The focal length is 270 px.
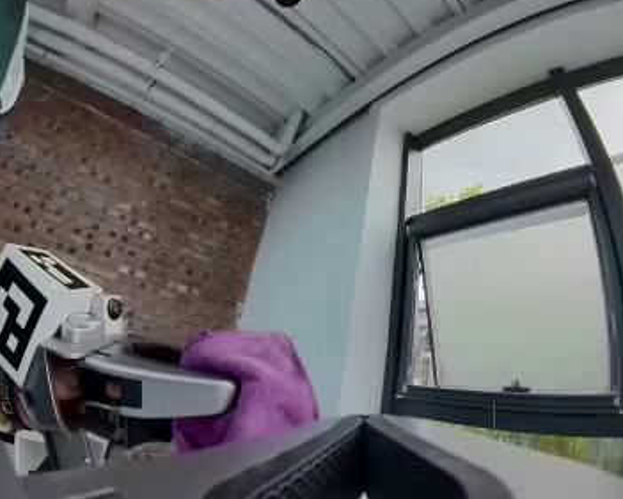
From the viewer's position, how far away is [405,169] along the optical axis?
140.4cm

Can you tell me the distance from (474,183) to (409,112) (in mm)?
595

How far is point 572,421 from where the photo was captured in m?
0.461

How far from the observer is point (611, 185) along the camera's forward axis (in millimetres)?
550

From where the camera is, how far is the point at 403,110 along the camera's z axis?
1.404 meters

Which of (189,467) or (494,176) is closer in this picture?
(189,467)

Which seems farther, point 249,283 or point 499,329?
point 249,283

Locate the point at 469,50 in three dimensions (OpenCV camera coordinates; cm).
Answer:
(70.4, -99.7, 102.2)

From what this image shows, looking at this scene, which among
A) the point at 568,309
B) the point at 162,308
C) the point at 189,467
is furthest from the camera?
the point at 162,308

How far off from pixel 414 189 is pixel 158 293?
1.620 m

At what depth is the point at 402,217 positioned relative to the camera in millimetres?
1285

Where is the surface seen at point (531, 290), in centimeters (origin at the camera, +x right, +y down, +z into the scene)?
(82.2, 13.9, 79.5)

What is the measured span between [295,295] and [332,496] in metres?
1.291

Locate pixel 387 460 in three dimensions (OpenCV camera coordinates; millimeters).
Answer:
(24, 75, 76)

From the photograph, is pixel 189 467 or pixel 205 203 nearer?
pixel 189 467

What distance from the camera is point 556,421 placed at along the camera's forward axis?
0.500 metres

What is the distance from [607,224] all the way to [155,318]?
7.228 ft

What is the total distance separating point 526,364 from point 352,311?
0.700 metres

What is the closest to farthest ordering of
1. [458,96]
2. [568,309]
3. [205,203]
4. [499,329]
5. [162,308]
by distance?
[568,309]
[499,329]
[458,96]
[162,308]
[205,203]

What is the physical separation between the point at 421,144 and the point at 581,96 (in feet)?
2.922

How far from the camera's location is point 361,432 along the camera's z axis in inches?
3.54

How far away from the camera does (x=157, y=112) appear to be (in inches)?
66.73

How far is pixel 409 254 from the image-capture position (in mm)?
1193
